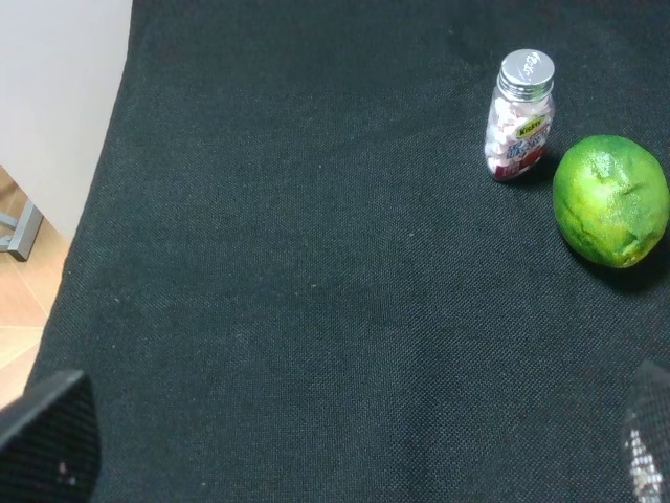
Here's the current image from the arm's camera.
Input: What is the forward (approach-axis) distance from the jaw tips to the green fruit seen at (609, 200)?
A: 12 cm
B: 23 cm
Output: B
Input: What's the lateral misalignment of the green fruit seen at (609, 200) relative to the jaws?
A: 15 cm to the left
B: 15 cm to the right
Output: B
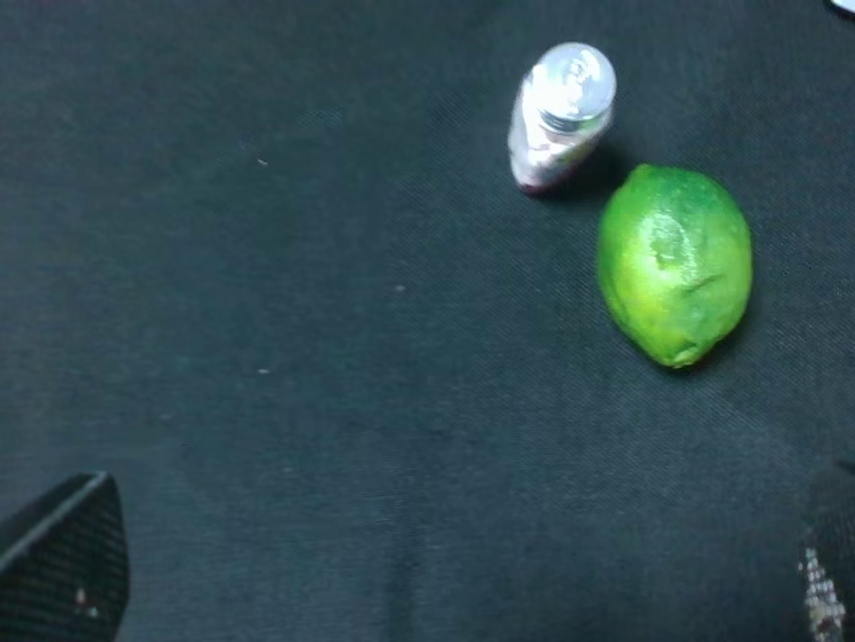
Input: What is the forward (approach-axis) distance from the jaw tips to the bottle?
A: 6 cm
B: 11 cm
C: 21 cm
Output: C
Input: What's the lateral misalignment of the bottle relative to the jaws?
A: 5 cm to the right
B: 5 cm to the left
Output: A
